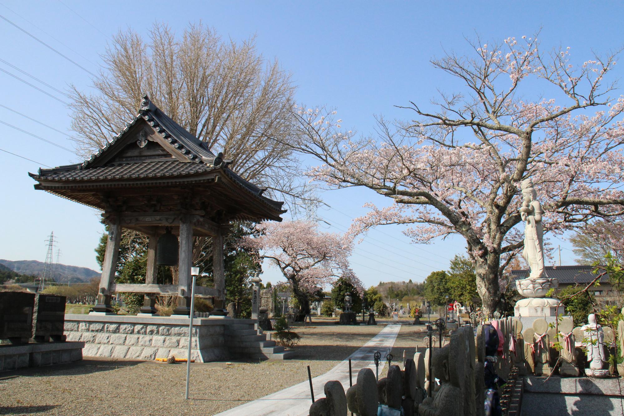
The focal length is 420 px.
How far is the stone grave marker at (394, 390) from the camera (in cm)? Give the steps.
Edge pixels: (394, 365), (394, 408)
Physical size across the view ≈ 31.1 cm
Size in pixels = 408 − 365 = 43 px
Distance from the camera = focal length × physical size ÷ size in pixels = 420 × 31.1 ÷ 43 = 303.8 cm
